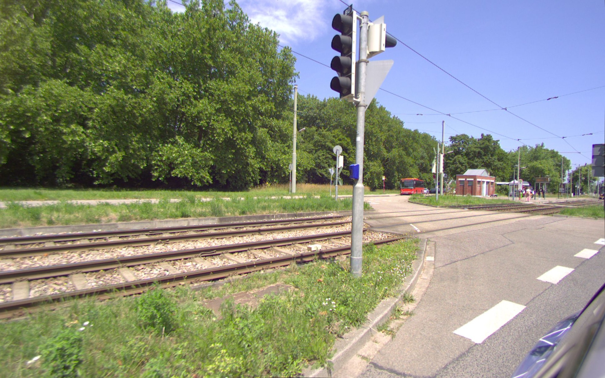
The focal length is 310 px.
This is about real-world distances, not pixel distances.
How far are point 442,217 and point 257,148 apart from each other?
26.0m

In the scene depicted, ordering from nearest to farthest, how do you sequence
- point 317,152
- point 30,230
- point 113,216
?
point 30,230, point 113,216, point 317,152

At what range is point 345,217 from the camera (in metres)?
13.5

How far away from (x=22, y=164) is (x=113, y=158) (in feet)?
43.1

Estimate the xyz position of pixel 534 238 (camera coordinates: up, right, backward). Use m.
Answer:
(-1.44, 6.67, -8.84)

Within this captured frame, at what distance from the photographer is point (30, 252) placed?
574 cm

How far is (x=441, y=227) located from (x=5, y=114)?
26640 mm

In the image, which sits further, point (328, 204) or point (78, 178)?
point (78, 178)

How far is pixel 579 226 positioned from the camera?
12.6 m

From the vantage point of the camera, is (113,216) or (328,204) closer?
(113,216)

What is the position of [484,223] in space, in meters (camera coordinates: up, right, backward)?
(-1.41, 7.17, -12.05)

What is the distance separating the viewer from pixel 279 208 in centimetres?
1334

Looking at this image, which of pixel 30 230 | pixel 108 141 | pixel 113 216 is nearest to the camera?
pixel 30 230

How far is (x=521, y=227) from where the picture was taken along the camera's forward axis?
1125 centimetres

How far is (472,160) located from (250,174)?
65952 mm

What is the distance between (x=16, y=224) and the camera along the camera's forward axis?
7.78 meters

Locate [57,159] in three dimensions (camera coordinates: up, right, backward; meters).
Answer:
(2.11, -20.45, -26.58)

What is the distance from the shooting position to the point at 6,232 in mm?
7179

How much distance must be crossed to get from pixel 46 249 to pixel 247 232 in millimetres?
4403

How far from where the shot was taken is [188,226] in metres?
9.20

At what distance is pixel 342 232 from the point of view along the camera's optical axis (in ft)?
29.9

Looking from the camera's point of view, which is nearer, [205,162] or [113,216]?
[113,216]

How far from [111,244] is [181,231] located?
2.48 metres
